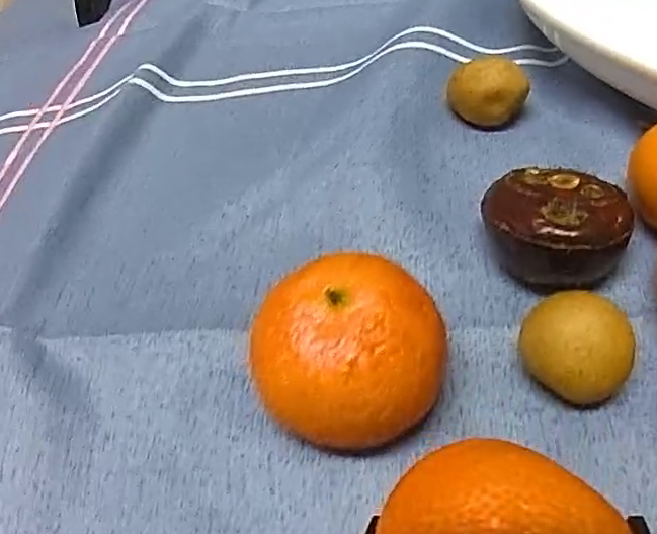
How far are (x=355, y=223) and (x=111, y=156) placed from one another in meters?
0.114

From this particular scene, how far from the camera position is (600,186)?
6.27 inches

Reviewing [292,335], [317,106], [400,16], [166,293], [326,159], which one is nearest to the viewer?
[292,335]

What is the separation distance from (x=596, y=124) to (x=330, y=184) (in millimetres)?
98

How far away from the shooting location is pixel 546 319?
0.132 metres

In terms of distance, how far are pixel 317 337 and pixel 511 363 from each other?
2.04 inches

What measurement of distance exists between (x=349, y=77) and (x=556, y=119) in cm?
8.6

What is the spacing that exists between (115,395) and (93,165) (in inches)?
4.43

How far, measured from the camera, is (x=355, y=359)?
0.404 ft

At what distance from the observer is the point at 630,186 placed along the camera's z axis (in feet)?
0.545

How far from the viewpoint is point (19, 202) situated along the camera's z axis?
9.39 inches

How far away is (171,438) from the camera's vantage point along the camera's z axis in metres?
0.148

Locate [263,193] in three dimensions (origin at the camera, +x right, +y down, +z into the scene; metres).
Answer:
(-0.022, -0.025, 0.207)

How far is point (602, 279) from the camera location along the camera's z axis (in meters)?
0.159

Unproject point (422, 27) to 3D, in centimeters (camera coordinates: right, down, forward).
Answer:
(3.5, -10.6, 25.9)

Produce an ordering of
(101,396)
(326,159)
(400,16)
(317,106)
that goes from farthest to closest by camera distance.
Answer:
1. (400,16)
2. (317,106)
3. (326,159)
4. (101,396)

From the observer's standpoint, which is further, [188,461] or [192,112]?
[192,112]

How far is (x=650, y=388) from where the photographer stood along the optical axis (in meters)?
0.134

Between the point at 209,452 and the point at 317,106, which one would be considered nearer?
the point at 209,452

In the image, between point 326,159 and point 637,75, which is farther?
point 326,159

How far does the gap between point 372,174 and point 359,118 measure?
0.034 meters

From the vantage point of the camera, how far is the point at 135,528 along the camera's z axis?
134 millimetres

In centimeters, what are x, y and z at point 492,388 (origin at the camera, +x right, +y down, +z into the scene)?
(3.9, 2.9, 14.2)
